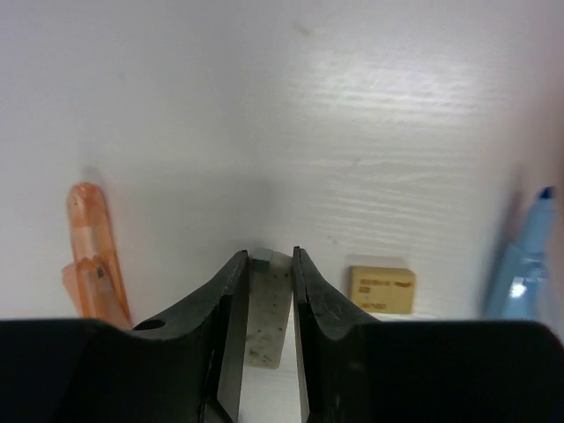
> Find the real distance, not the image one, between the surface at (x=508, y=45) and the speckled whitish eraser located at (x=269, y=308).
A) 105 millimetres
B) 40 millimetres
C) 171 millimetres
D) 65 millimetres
C
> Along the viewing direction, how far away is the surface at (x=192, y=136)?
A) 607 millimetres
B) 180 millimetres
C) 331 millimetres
B
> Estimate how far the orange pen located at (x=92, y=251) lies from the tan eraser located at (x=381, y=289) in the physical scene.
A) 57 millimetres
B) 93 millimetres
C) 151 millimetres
C
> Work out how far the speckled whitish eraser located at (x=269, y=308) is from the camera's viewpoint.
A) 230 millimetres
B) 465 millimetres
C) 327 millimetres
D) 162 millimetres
D
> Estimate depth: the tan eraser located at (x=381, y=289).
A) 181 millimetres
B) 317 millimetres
A
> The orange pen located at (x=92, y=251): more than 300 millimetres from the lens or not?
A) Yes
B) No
B
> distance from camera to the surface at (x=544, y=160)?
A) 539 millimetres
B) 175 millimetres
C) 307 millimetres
B
